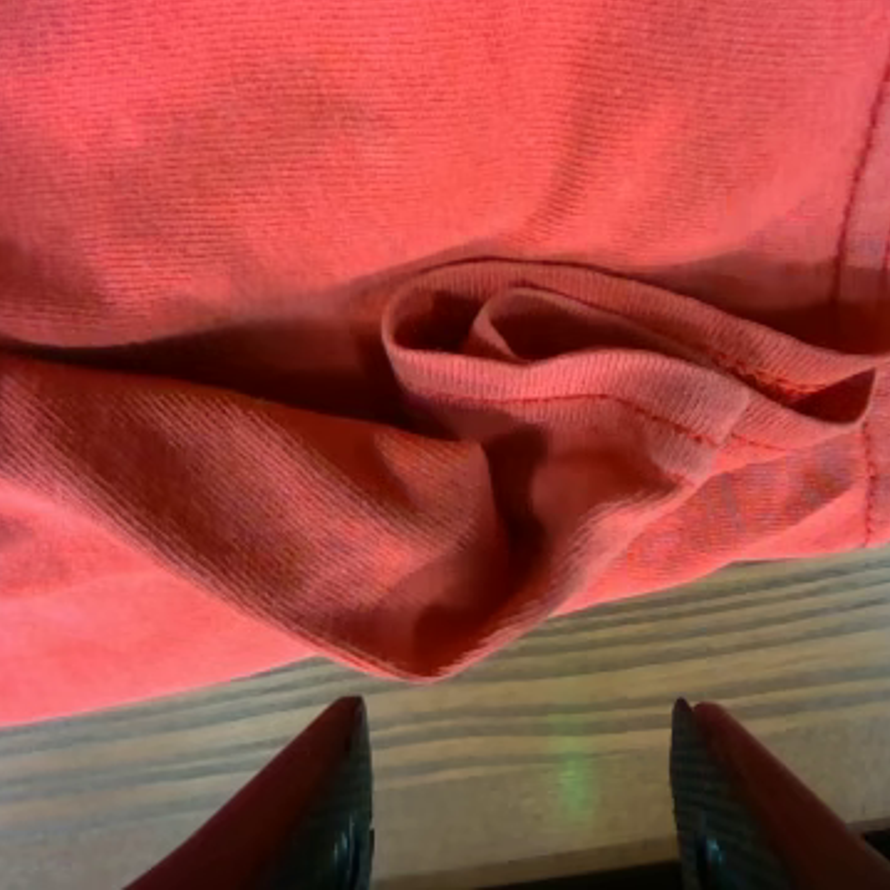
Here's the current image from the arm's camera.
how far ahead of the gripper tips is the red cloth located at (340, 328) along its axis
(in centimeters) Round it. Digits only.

4

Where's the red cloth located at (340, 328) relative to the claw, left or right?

left

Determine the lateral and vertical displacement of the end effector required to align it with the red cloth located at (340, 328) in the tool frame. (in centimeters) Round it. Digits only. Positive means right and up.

[-3, 4]

